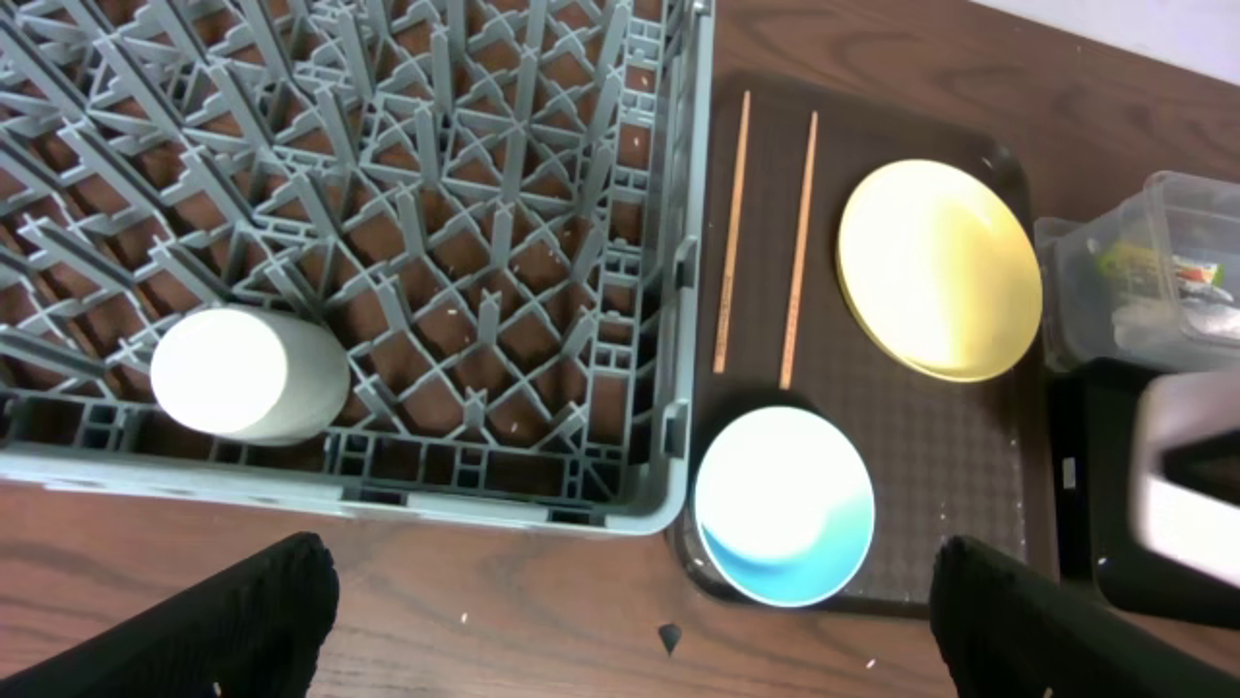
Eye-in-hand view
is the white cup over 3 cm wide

yes

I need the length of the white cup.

10.1 cm

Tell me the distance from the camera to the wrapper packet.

43.6 cm

